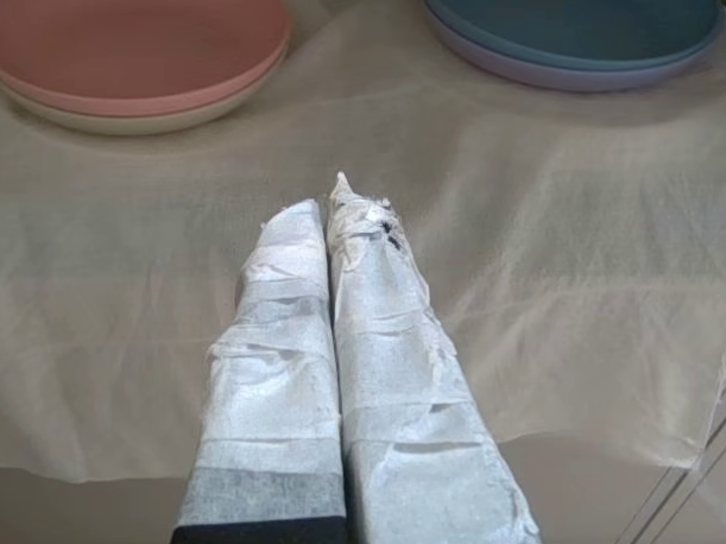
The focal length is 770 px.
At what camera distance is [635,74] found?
0.454 meters

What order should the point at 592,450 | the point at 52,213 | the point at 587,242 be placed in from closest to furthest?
1. the point at 52,213
2. the point at 587,242
3. the point at 592,450

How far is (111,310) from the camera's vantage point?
43.0 cm

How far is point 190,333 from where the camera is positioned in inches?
17.55

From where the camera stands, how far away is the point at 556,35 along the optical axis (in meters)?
0.502

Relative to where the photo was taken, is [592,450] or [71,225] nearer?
[71,225]

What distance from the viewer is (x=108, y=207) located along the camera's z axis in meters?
0.404

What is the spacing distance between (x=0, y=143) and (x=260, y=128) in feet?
0.484

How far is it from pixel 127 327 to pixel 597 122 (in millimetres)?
294

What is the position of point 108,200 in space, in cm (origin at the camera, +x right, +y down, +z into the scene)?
(-14.0, -3.9, 40.3)

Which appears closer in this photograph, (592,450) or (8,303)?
(8,303)

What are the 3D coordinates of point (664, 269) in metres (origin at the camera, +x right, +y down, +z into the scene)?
(0.175, -0.002, 0.475)

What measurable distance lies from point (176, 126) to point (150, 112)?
20mm

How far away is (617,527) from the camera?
2.315ft

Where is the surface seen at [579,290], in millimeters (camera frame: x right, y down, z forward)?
(125, 11, 471)

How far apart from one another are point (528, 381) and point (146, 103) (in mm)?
295

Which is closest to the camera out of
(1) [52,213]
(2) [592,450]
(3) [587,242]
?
(1) [52,213]

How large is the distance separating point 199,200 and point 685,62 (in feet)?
0.955

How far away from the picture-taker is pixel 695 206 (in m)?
0.465

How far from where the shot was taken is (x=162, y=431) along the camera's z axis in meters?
0.495

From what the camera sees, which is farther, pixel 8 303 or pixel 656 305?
pixel 656 305

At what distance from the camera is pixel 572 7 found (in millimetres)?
535

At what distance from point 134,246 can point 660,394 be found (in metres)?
0.361
